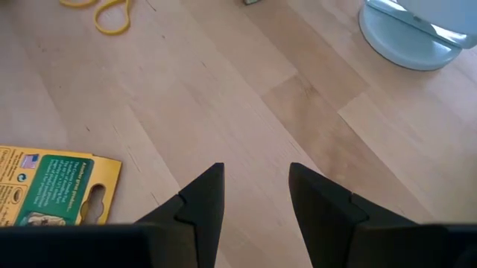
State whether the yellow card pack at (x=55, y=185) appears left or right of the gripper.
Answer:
Left.
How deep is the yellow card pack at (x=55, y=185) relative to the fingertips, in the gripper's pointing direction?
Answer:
~3.7 centimeters.
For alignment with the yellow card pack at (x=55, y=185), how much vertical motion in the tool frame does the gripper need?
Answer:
Down by 3.1 centimeters.
